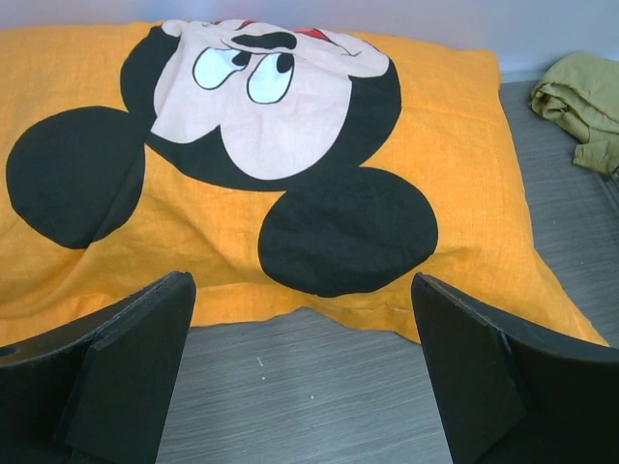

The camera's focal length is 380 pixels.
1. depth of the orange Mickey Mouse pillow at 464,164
14.0 inches
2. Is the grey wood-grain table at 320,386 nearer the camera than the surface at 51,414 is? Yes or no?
no
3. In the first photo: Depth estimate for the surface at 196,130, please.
13.0 inches
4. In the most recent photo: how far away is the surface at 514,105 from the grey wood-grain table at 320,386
21.3 inches
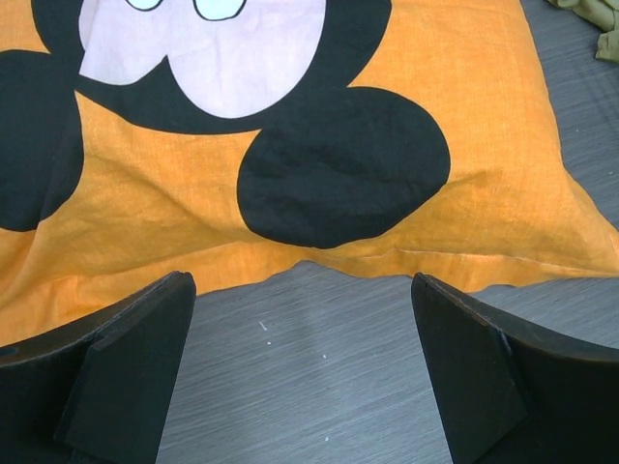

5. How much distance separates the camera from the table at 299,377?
14.2 inches
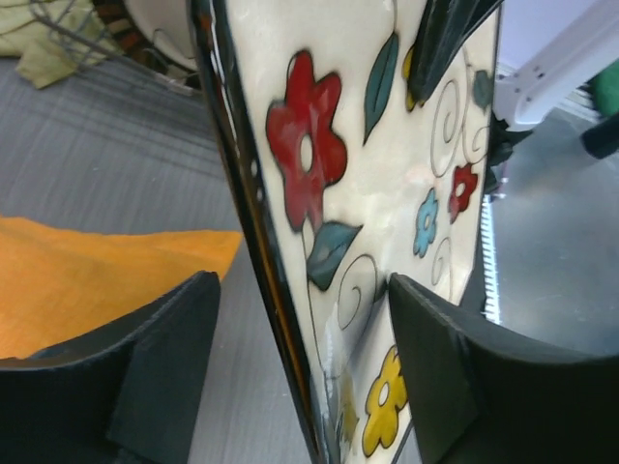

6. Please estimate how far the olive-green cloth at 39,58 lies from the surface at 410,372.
20.6 inches
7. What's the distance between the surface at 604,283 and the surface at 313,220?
30.0 inches
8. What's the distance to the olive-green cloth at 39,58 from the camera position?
16.9 inches
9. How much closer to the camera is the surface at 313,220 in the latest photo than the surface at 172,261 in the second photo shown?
10.3 inches
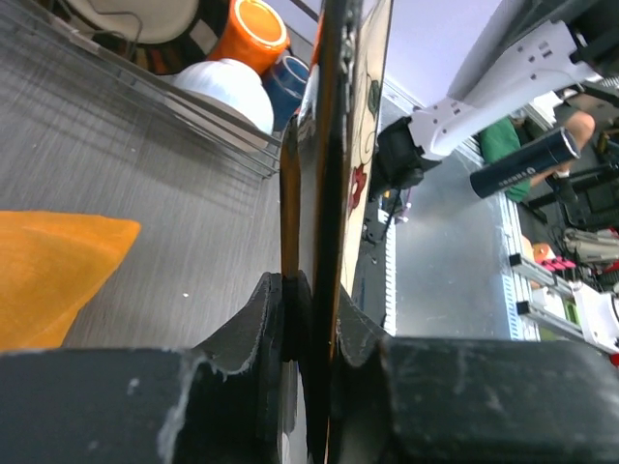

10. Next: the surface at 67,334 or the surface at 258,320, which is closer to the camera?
the surface at 258,320
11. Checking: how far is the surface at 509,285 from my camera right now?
32.7 inches
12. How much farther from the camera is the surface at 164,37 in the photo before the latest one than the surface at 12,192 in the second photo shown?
6.8 inches
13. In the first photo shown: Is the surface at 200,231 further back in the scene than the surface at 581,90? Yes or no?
no
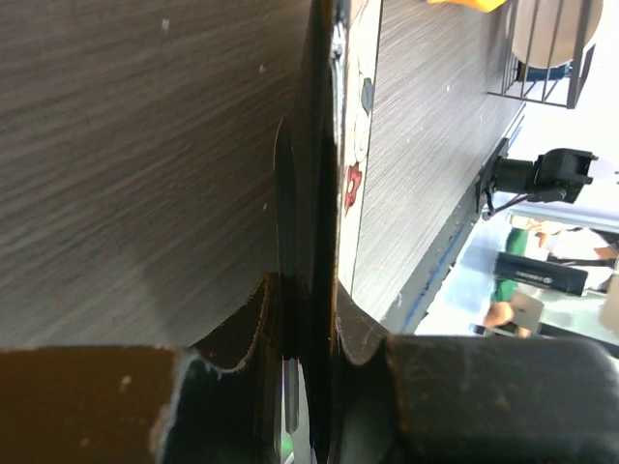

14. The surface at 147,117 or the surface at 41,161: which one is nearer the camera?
the surface at 41,161
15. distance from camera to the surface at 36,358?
1.3 inches
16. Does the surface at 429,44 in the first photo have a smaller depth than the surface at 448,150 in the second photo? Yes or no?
no
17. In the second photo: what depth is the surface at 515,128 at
11.4 inches
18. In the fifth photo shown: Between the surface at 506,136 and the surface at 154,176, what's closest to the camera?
the surface at 154,176
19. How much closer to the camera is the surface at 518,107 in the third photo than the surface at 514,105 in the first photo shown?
6.8 inches
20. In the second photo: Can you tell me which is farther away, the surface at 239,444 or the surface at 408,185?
the surface at 239,444
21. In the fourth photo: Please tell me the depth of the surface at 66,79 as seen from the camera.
15.9 inches
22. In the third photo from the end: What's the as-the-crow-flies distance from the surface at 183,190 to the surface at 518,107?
16.2 inches
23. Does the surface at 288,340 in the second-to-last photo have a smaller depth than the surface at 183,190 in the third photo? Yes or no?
yes
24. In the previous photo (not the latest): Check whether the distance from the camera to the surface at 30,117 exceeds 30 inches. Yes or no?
no
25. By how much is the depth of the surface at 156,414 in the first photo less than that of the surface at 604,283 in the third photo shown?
21.1 inches
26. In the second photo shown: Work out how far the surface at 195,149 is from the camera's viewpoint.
10.6 inches
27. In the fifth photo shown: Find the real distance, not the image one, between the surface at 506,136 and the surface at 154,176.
31.7 inches
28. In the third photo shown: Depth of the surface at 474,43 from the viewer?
7.2 inches
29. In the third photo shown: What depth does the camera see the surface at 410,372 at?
4.5 inches
